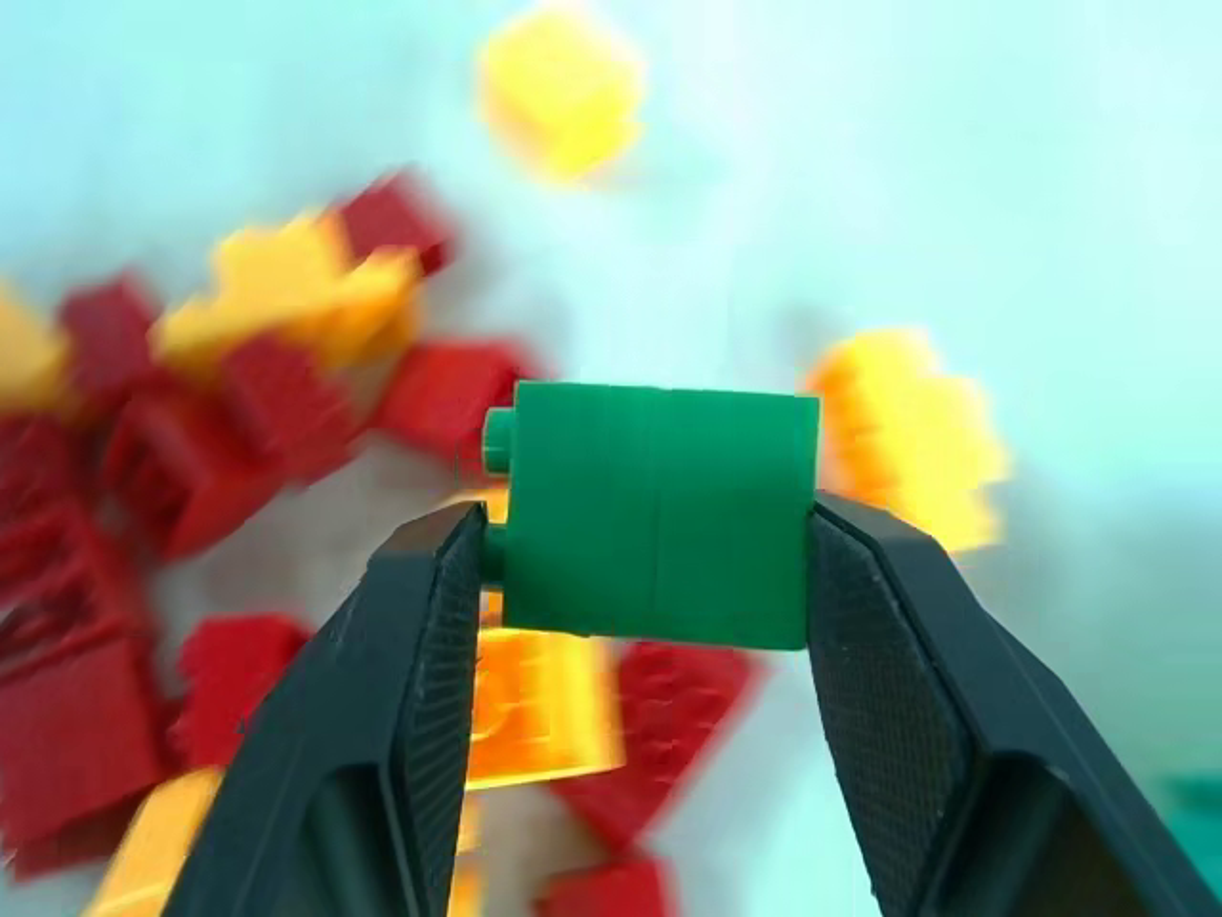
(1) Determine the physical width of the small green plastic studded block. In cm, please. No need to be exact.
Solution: ~4 centimeters
